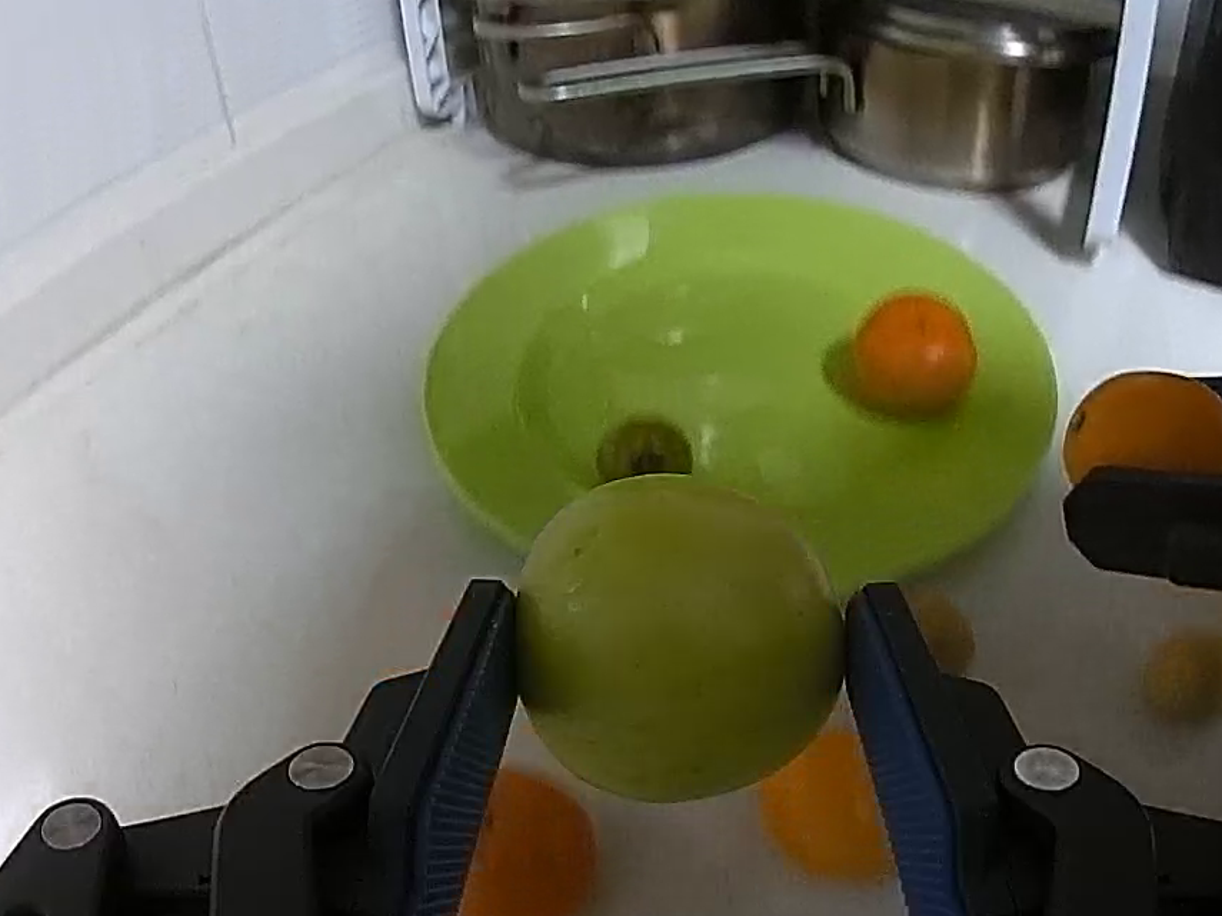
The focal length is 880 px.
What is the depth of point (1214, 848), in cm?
6.5
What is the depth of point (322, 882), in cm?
6.4
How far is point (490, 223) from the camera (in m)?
0.427
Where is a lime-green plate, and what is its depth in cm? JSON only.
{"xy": [703, 315], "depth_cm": 34.8}
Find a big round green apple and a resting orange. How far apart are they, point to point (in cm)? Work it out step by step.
Big round green apple: at (679, 630), depth ≈ 10.5 cm
Resting orange: at (536, 843), depth ≈ 16.1 cm
Gap in the image plane ≈ 7.1 cm
Depth gap = 16.1 - 10.5 = 5.6 cm
Distance = √(gap in the image plane² + depth gap²) = √(7.1² + 5.6²) = 9.0 cm
